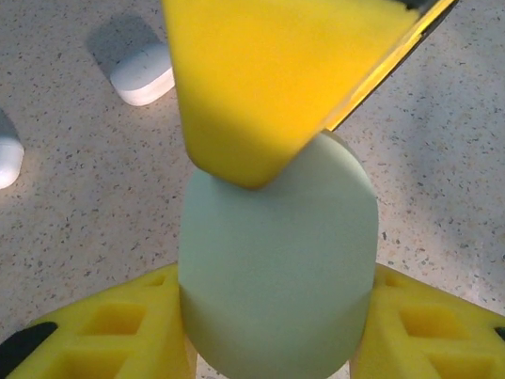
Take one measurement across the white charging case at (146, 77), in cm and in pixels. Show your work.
True span: about 4.1 cm
Edges: (133, 55), (159, 97)
Span in pixels = sqrt((159 - 133)^2 + (97 - 55)^2) = 49 px
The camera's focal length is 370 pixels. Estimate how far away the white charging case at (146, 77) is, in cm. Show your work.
Distance from the camera = focal length * true span / span in pixels = 370 * 4.1 / 49 = 31.0 cm
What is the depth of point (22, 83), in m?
0.331
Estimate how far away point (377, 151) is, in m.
0.274
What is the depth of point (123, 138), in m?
0.293
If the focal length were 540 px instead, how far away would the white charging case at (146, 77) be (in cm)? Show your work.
Distance from the camera = focal length * true span / span in pixels = 540 * 4.1 / 49 = 45.2 cm
